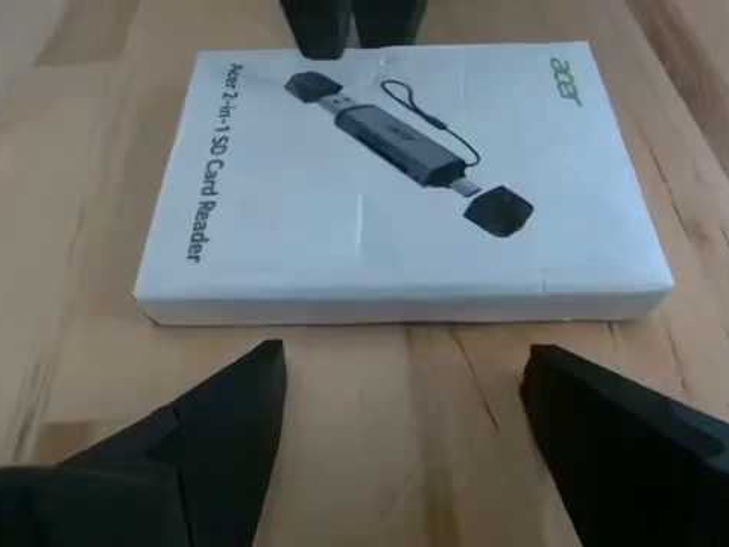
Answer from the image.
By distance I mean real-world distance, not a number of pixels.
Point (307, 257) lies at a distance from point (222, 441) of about 4.5 cm.
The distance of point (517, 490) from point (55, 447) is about 9.7 cm.
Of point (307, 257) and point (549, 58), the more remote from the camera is point (549, 58).
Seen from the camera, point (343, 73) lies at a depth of 13.1 cm.
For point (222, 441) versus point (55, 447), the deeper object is point (55, 447).
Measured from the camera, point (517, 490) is 9.9 cm away.
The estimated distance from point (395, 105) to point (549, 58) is 4.5 cm.
